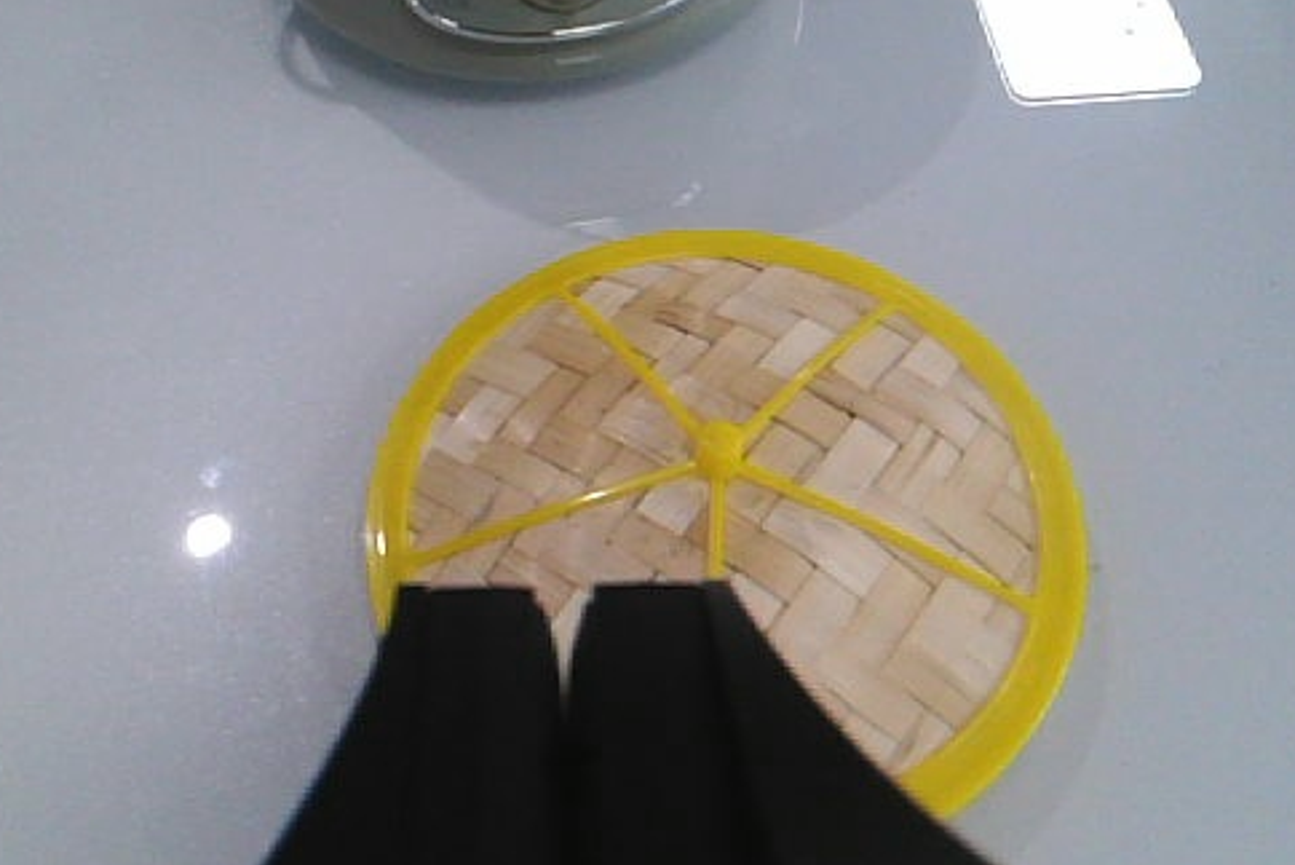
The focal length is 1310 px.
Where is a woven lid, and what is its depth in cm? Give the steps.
Pixel: (753, 411)
Edge pixels: (426, 368), (1082, 599)
Span in the image = sqrt((1082 - 426)^2 + (599 - 368)^2) = 695 px
Actual span: about 21.7 cm
Distance = focal length * actual span / span in the image = 1310 * 21.7 / 695 = 40.9 cm
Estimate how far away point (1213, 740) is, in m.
0.38
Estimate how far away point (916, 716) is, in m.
0.37
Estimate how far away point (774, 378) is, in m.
0.42
